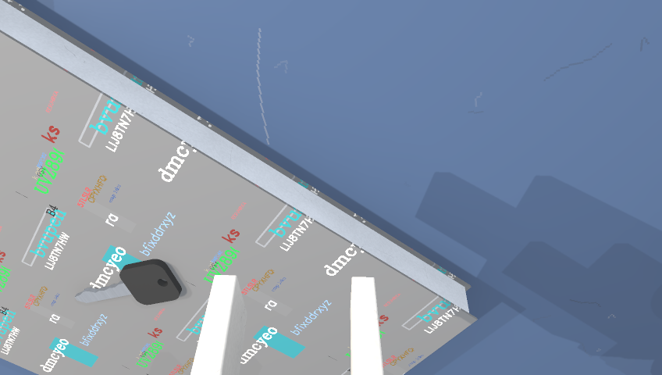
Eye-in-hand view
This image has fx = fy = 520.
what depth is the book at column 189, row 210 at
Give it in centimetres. 18
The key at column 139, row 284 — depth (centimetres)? 20
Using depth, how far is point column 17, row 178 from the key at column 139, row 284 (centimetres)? 6
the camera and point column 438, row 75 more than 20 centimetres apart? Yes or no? No.
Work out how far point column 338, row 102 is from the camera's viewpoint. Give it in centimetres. 17
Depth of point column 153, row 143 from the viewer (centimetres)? 16
